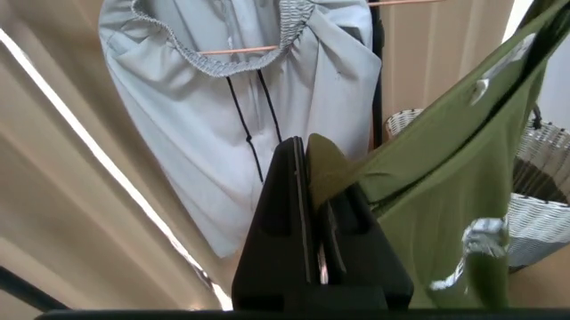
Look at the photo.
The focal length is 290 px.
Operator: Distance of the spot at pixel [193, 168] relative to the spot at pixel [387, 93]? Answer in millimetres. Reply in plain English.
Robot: It comes to 649 millimeters.
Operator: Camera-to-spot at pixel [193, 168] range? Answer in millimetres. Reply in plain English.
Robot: Approximately 590 millimeters.
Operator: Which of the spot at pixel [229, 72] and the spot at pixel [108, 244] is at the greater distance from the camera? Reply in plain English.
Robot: The spot at pixel [108, 244] is deeper.
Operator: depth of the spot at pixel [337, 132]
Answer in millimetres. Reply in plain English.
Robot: That's 423 millimeters.
